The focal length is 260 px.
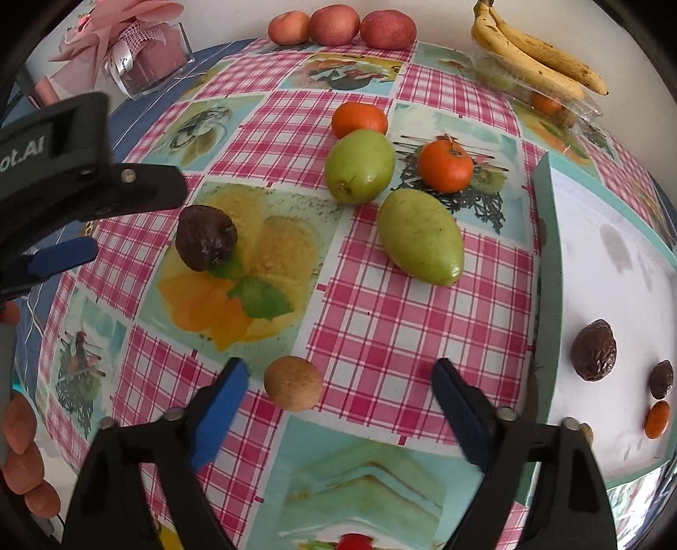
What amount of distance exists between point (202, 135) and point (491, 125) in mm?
271

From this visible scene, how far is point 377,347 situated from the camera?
12.8 centimetres

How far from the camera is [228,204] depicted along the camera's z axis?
0.162m

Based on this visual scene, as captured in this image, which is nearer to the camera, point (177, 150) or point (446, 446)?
point (446, 446)

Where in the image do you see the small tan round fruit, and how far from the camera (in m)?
(293,388), 0.104 m

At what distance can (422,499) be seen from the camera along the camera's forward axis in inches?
3.90

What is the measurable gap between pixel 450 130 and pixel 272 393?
22.6 cm

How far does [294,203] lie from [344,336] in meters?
0.089

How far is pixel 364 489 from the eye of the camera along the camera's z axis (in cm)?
10.4

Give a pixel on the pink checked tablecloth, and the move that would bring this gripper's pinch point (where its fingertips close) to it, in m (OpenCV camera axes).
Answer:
(381,322), offset (0.022, -0.020, 0.002)

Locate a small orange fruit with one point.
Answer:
(657, 419)

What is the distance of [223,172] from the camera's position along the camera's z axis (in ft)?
0.565

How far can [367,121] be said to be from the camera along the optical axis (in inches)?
5.61

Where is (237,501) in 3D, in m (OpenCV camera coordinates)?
(-0.056, 0.117, 0.101)

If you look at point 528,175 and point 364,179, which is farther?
point 528,175

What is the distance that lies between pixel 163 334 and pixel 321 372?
103mm

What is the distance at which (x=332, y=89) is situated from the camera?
0.196 metres

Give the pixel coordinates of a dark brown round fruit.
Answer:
(593,350)

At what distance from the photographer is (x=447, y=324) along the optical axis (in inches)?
5.06

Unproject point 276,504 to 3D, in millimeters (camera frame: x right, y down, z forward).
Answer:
(-32, 114, 101)

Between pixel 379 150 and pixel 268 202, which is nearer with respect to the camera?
pixel 379 150
